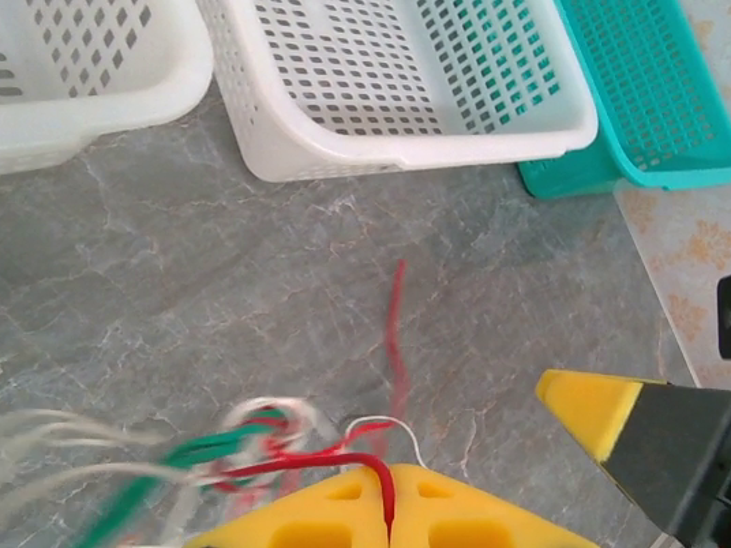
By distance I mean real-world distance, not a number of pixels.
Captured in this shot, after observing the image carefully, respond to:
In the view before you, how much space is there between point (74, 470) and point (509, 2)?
0.41 meters

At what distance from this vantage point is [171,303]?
0.28 m

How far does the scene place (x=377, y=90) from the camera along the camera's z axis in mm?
409

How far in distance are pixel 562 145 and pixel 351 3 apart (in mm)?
207

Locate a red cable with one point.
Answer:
(396, 312)

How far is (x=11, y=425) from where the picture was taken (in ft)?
0.75

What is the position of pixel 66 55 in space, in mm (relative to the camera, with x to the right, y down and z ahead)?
(-143, -105, 263)

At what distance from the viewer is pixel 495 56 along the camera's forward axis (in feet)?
1.38

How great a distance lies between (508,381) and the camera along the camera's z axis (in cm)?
39.4

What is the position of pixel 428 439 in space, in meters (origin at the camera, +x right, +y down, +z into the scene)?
(0.041, 0.106, 0.339)

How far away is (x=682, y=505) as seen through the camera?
0.626ft

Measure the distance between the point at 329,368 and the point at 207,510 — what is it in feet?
0.33

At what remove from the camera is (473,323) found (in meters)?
0.39

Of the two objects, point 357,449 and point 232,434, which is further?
point 357,449

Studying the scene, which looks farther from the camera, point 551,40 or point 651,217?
point 651,217

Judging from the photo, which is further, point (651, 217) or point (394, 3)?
point (651, 217)

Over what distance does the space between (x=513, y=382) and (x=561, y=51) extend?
0.24 meters

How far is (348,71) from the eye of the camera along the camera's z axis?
15.71 inches
